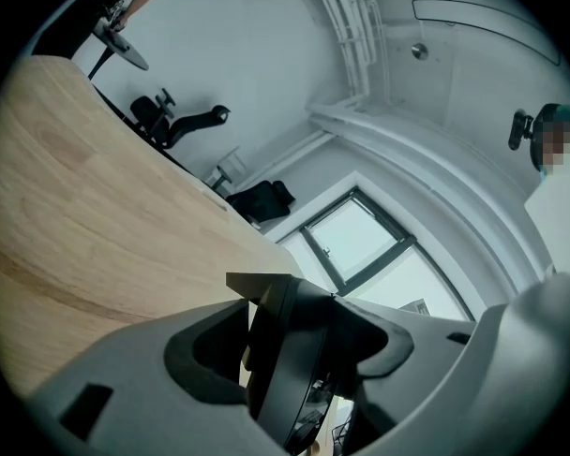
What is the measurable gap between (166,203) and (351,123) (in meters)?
1.888

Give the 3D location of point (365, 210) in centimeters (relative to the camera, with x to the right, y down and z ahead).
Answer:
(92.7, -21.0, 151.2)

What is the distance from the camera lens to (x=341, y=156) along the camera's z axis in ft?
5.296

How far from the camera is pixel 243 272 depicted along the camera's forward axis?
342mm

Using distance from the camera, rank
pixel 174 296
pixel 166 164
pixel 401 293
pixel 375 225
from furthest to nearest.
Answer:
pixel 375 225 > pixel 401 293 > pixel 166 164 > pixel 174 296

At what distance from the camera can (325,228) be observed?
1668 mm

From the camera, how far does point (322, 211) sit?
5.634ft

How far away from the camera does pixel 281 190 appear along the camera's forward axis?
160.3 centimetres

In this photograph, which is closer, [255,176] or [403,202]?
[403,202]

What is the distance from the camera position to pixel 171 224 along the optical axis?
0.223m

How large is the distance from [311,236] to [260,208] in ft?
2.233

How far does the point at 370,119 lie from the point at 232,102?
150.2 centimetres

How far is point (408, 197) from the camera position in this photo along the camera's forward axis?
3.483ft

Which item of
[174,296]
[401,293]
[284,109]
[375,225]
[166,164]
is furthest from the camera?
[284,109]

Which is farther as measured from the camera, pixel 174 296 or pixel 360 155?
pixel 360 155

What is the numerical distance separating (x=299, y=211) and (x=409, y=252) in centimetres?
122.3

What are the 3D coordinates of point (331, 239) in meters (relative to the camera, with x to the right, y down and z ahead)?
(0.532, 0.129, 1.580)

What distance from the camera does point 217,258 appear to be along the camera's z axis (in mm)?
288

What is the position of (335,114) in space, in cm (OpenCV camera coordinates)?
(56.4, -129.9, 132.5)

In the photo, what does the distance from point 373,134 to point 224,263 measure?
5.511 ft

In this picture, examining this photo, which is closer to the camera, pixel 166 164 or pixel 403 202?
pixel 166 164

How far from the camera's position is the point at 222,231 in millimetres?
377

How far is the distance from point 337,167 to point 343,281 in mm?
1296
